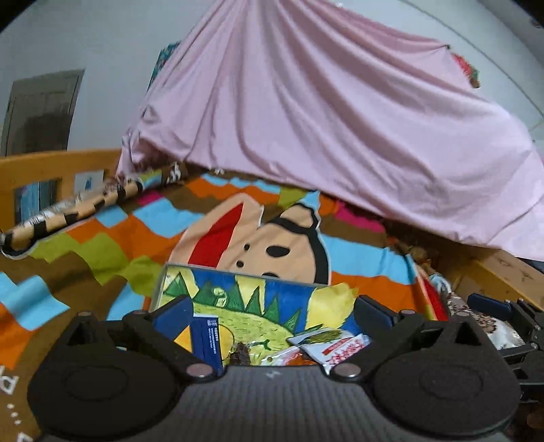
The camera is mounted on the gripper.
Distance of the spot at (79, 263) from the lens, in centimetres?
25.7
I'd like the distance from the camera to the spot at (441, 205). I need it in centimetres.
57.9
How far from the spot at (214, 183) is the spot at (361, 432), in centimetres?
60.8
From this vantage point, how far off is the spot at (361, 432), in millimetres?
37
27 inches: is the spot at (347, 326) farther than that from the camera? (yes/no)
No
